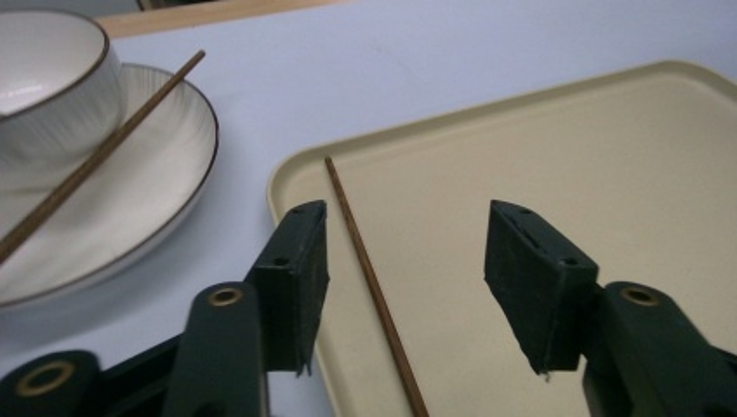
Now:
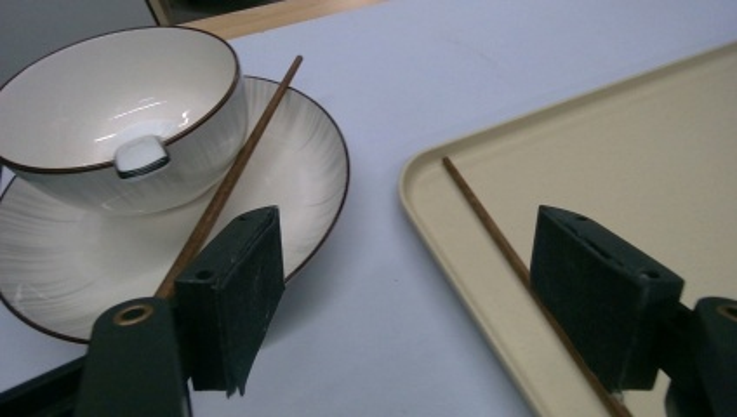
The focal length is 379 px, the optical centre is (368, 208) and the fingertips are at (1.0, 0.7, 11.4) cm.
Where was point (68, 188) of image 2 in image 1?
out of view
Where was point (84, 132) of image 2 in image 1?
out of view
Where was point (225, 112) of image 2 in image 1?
[76, 95]
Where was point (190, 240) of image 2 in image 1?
[27, 218]
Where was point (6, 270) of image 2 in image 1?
out of view
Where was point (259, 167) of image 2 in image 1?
[140, 155]
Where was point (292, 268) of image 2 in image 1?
[115, 256]
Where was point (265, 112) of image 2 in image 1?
[148, 102]
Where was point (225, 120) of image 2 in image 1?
[77, 104]
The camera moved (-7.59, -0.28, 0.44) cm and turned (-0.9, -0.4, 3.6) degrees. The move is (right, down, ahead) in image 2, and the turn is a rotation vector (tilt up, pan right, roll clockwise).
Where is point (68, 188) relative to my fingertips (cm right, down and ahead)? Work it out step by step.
In image 1: out of view, so can't triangulate
Depth ≈ 15.7 cm
Right of the camera ≈ -12.6 cm
Down from the camera ≈ -0.9 cm
Offset = (right, down, depth) - fingertips = (-12.6, -0.9, 15.7) - (1.0, 0.7, 11.4) = (-13.6, -1.6, 4.3) cm
Between the fingers? no
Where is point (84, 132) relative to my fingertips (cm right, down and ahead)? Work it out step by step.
In image 1: out of view, so can't triangulate
Depth ≈ 20.8 cm
Right of the camera ≈ -15.8 cm
Down from the camera ≈ -4.2 cm
Offset = (right, down, depth) - fingertips = (-15.8, -4.2, 20.8) - (1.0, 0.7, 11.4) = (-16.8, -4.9, 9.4) cm
Between the fingers? no
